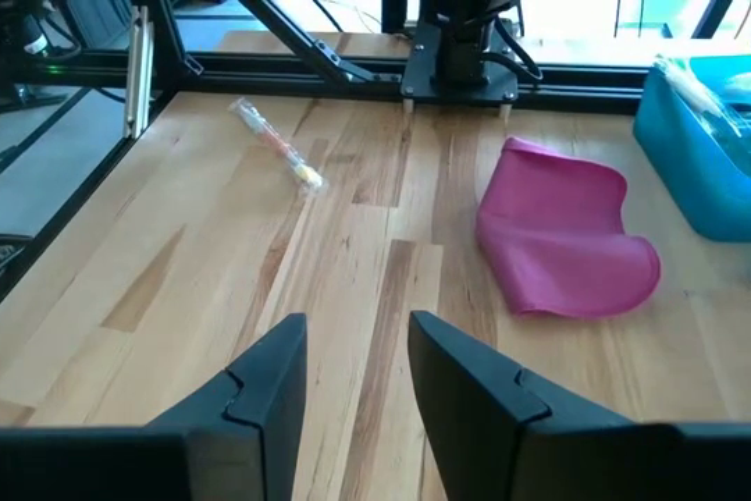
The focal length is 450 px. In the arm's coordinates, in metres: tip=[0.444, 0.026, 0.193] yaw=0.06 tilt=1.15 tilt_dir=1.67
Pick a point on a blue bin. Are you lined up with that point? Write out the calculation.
Blue bin: at (712, 188)
Spot straight below the gripper: below the picture
Error right in the picture ≈ 0.278 m
Error up in the picture ≈ 0.215 m
Picture right, in the arm's axes = (cos(yaw), sin(yaw)) = (cos(0.06), sin(0.06)) = (0.998, 0.060)
Picture up, in the arm's axes = (-sin(yaw), cos(yaw)) = (-0.060, 0.998)
Move = error right · picture right + error up · picture up = 0.278 · (0.998, 0.060) + 0.215 · (-0.060, 0.998) = (0.265, 0.231) m
Goal = tip + move = (0.444, 0.026) + (0.265, 0.231) = (0.709, 0.257) m
Length of the move = √(0.265² + 0.231²) = 0.352 m
Lined up (within 0.02 m)? 0.352 ≥ 0.02, so no
